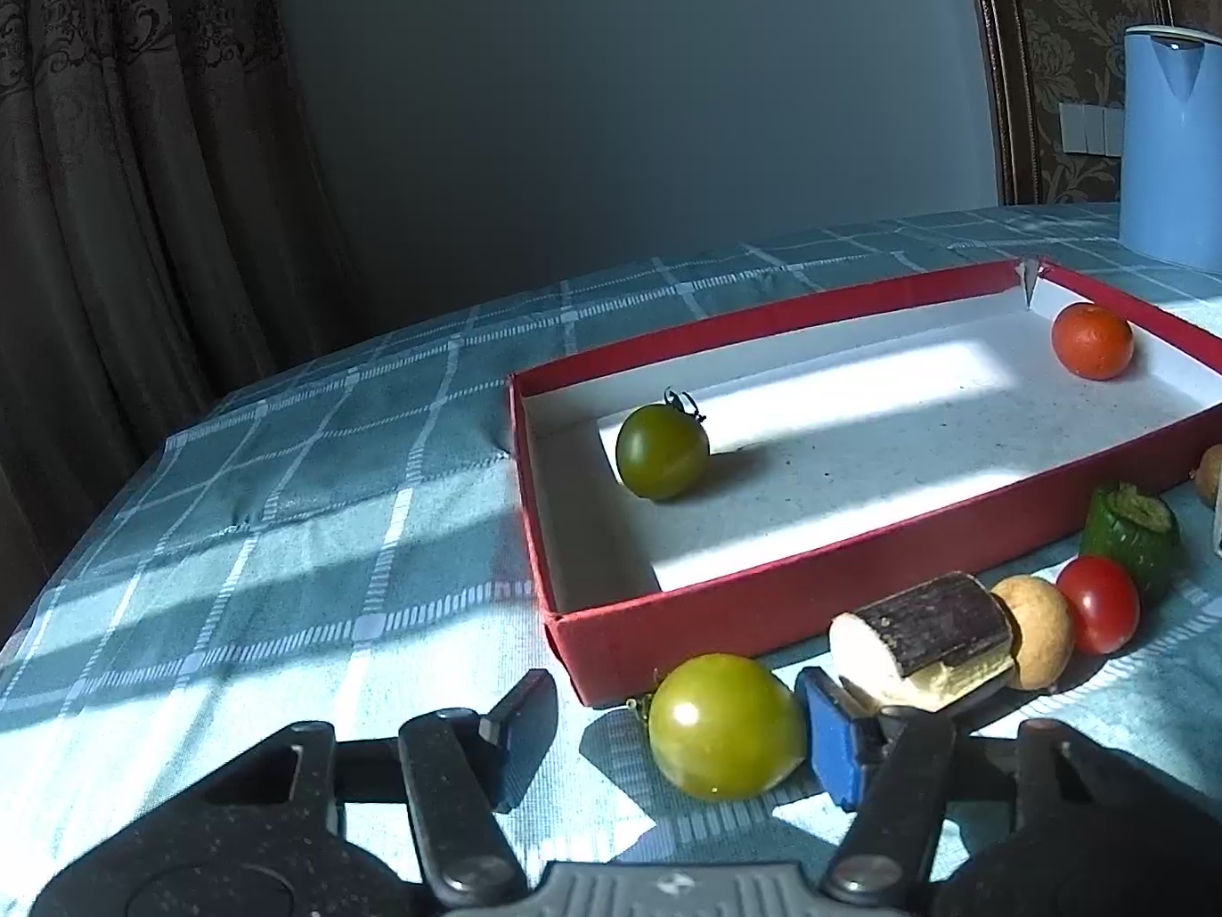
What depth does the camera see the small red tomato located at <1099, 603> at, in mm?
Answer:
In this image, the depth of the small red tomato located at <1099, 603> is roughly 148 millimetres.
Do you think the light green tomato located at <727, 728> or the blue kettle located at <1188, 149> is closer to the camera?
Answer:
Of the light green tomato located at <727, 728> and the blue kettle located at <1188, 149>, the lower depth value goes to the light green tomato.
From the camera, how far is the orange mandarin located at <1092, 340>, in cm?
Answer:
The orange mandarin located at <1092, 340> sits 26.5 centimetres from the camera.
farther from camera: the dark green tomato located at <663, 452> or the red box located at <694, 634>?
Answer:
Of the two, the dark green tomato located at <663, 452> and the red box located at <694, 634>, the farther is the dark green tomato.
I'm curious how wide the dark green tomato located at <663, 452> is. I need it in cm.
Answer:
To grasp the dark green tomato located at <663, 452>, the gripper must open about 3.6 centimetres.
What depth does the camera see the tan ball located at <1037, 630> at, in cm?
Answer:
The z-distance from the camera to the tan ball located at <1037, 630> is 14.2 centimetres.
